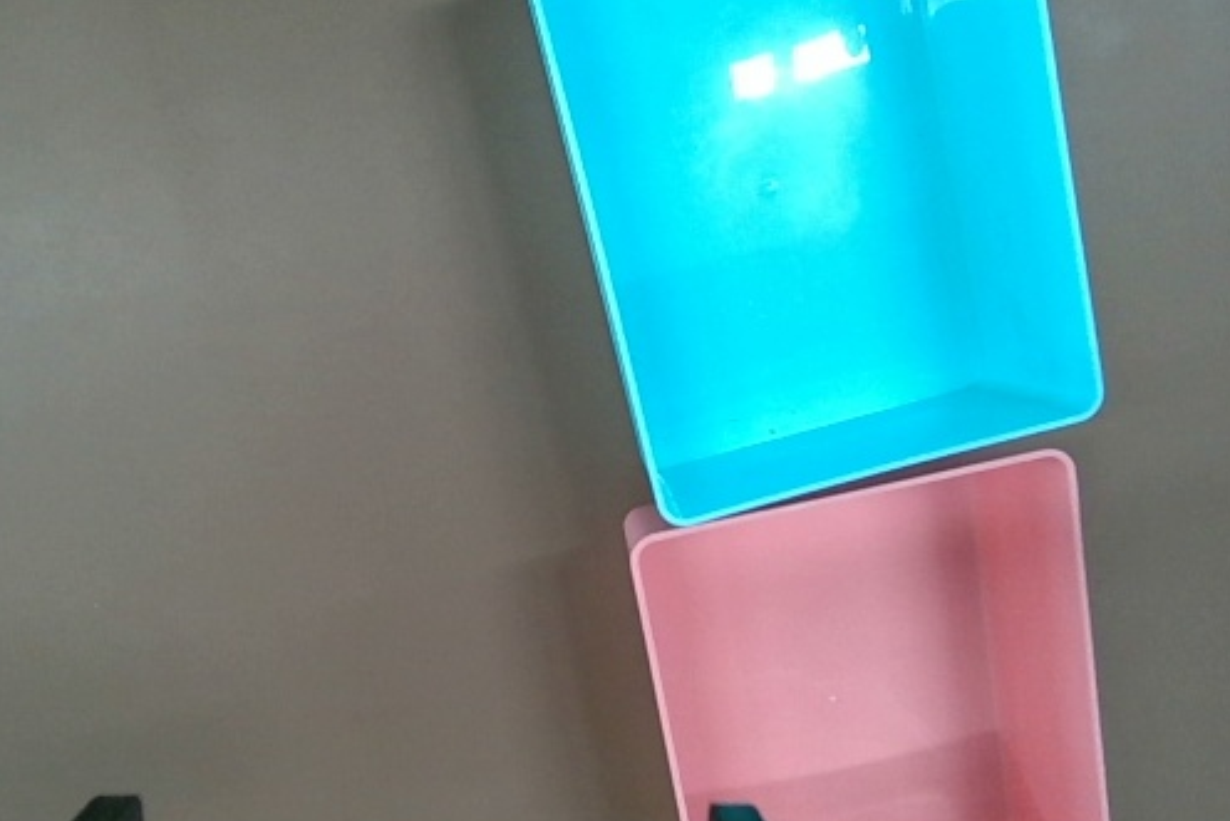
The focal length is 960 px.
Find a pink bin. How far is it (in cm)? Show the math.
Pixel: (874, 656)
Opposite edges: (673, 769), (1096, 709)
Span in pixels = sqrt((1096 - 673)^2 + (769 - 709)^2) = 427 px
True span ≈ 25.0 cm
Depth = focal length * true span / span in pixels = 960 * 25.0 / 427 = 56.2 cm
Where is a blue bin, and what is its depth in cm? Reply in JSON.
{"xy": [802, 73], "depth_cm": 55.8}
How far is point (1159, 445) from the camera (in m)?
0.597
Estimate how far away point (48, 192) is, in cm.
56.6
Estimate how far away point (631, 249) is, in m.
0.576
